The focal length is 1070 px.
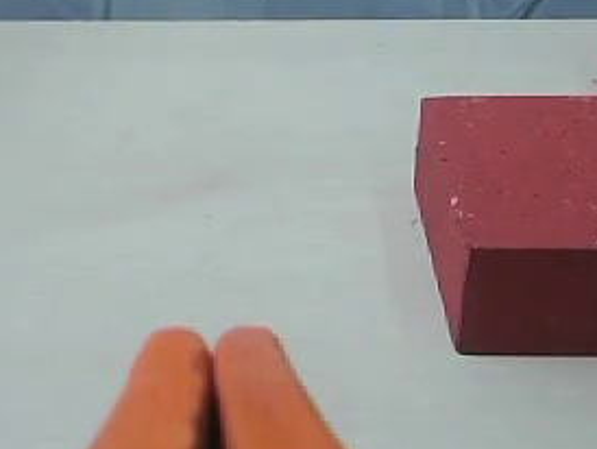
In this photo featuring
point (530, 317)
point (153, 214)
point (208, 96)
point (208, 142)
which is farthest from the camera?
point (208, 96)

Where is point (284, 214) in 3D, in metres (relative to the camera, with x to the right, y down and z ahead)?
(-0.007, -0.005, 0.496)

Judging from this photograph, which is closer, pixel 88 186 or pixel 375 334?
pixel 375 334

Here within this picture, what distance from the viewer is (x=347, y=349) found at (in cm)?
42.0

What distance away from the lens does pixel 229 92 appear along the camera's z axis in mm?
600

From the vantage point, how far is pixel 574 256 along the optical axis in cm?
39.6

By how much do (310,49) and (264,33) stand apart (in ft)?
0.118

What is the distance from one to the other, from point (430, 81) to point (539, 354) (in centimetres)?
23.3

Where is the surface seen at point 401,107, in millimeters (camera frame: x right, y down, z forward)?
(56, -63, 586)

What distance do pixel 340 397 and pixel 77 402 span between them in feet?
0.313

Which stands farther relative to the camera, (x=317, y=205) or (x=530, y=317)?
(x=317, y=205)

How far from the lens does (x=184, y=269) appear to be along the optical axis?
1.506 feet

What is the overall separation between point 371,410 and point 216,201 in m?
0.149

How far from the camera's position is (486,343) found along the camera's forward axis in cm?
41.7

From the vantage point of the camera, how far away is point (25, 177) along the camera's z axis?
0.518 metres

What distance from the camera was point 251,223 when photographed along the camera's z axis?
49.0 centimetres

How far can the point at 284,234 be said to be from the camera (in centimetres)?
48.3

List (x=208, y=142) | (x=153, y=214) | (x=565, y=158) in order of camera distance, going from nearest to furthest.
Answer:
(x=565, y=158)
(x=153, y=214)
(x=208, y=142)

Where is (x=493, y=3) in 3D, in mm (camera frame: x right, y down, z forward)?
(130, -149, 725)

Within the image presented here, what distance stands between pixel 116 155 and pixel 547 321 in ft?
0.764

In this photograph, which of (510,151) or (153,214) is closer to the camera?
(510,151)

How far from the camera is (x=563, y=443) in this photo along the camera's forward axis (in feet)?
1.260

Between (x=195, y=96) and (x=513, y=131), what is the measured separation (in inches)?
7.83
